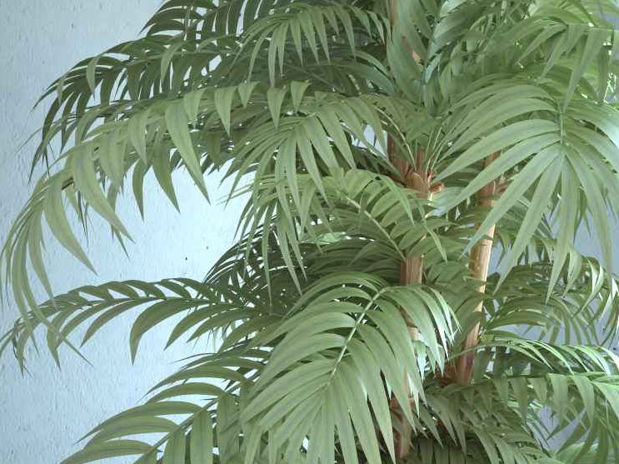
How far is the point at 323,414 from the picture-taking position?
24.0 inches

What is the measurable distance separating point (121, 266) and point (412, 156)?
115 centimetres

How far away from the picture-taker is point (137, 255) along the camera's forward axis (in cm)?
181

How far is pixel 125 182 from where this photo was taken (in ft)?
5.85

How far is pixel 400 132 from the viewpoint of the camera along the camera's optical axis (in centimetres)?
77

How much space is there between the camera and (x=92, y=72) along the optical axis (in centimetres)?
78

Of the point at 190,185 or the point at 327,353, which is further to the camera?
the point at 190,185

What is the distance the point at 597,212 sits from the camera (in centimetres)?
47

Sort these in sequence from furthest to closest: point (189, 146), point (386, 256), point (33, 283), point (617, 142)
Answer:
point (33, 283) > point (386, 256) > point (189, 146) > point (617, 142)

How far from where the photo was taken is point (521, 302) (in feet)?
3.21

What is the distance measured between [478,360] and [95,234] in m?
1.12

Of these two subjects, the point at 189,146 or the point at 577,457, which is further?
the point at 577,457

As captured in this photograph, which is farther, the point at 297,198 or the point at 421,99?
the point at 421,99

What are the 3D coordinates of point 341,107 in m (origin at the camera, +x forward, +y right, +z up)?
(0.63, 0.03, 0.11)

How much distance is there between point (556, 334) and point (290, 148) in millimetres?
757

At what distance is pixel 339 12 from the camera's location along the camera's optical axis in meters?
0.78

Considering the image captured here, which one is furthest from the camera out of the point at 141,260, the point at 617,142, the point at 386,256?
the point at 141,260

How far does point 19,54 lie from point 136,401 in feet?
2.80

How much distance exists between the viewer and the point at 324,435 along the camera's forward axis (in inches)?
23.6

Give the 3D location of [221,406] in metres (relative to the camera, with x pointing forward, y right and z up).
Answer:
(0.65, -0.08, -0.15)

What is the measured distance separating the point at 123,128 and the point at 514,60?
14.1 inches

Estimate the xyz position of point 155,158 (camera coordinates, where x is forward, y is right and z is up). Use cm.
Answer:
(68, -14, 7)

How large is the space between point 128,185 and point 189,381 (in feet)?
1.71
